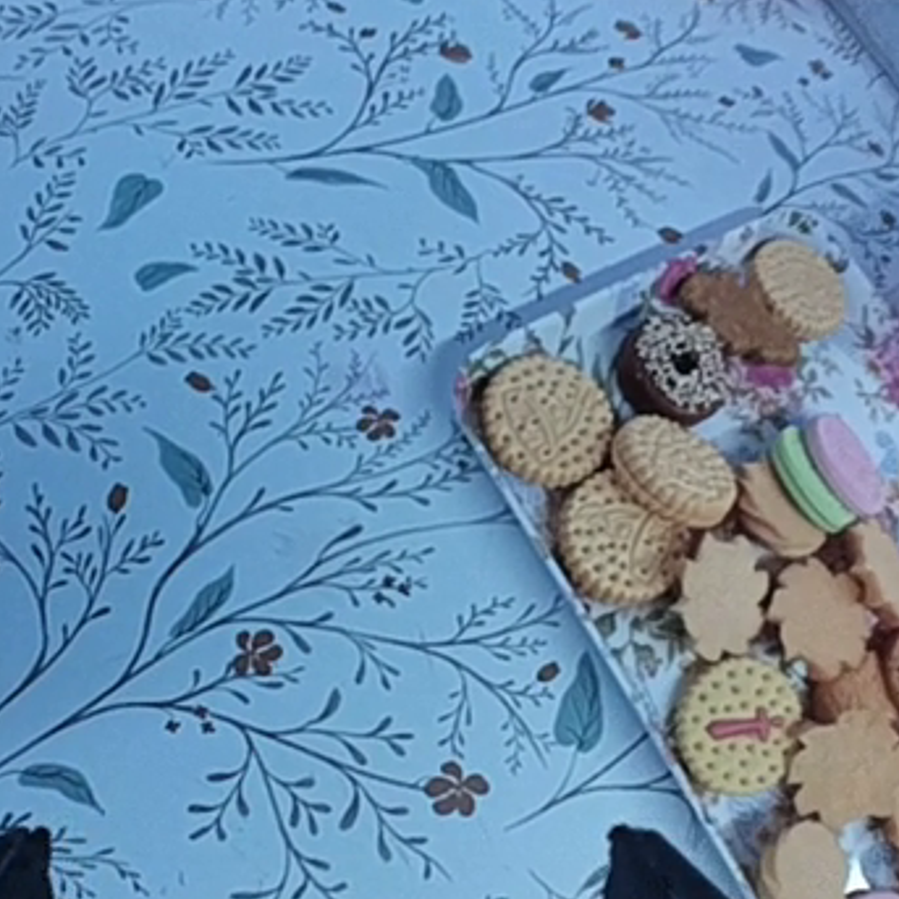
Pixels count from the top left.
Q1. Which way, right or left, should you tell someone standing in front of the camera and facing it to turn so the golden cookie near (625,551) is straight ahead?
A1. left

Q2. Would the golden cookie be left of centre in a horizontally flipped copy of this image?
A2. yes

